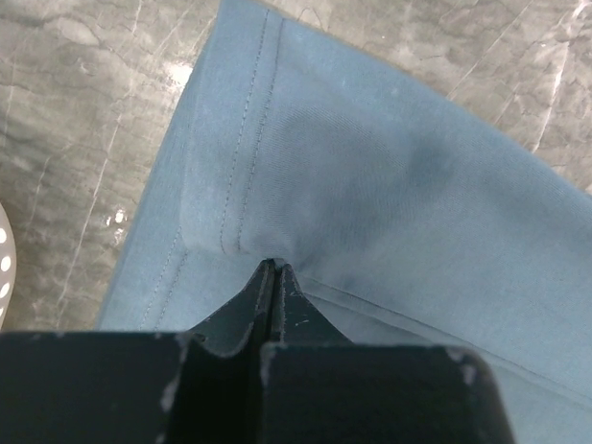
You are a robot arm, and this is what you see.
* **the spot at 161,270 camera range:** 16.3 cm
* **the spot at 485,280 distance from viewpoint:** 16.7 cm
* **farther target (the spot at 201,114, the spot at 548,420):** The spot at 548,420
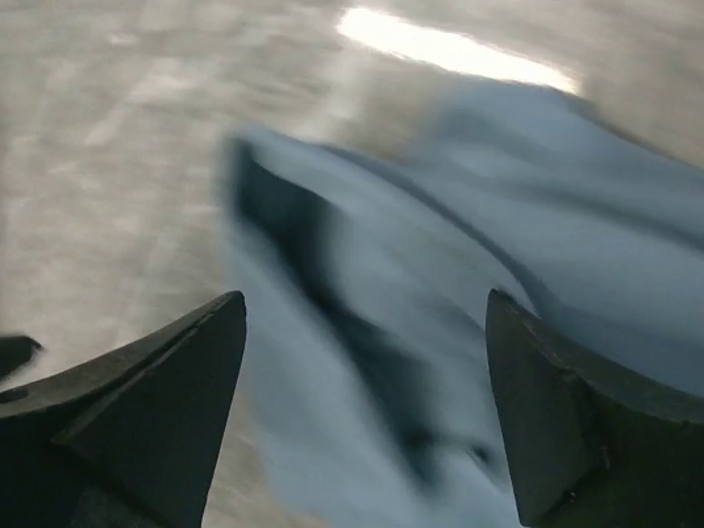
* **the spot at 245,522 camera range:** 32.4 cm
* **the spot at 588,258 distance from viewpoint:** 17.8 cm
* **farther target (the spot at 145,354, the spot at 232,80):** The spot at 232,80
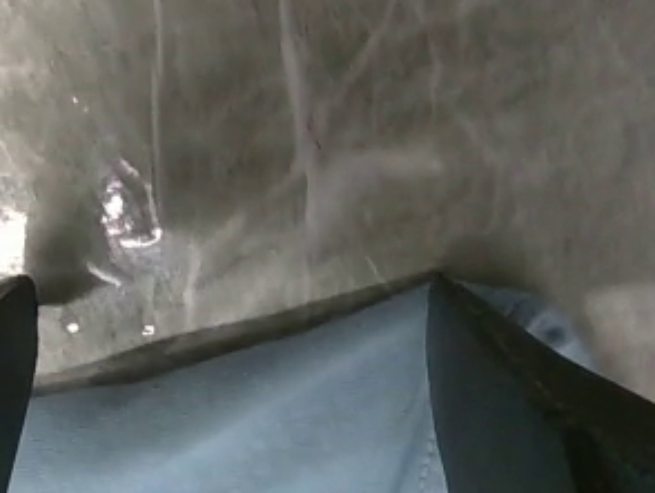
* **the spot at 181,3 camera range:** 12.6 cm
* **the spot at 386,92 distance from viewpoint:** 13.4 cm
